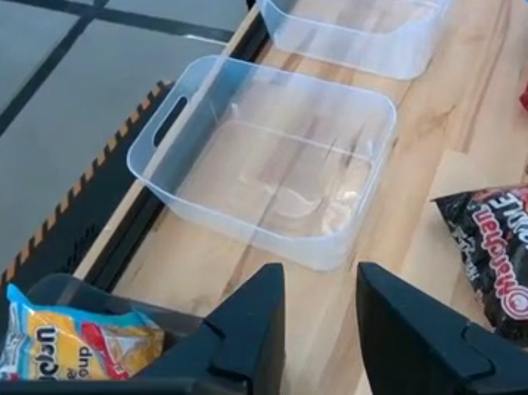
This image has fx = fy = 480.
**What's the sideways correction so the jaws line up with the packet at 78,338 (cm)?**
Around 14.5cm to the left.

**If the hand keeps moving straight where it points, how far until the fingertips are level with the packet at 78,338 (cm)?**
17.9cm.

**For the tool to point directly at the packet at 78,338, does it move up or down in the camera picture?**
Camera frame says down.

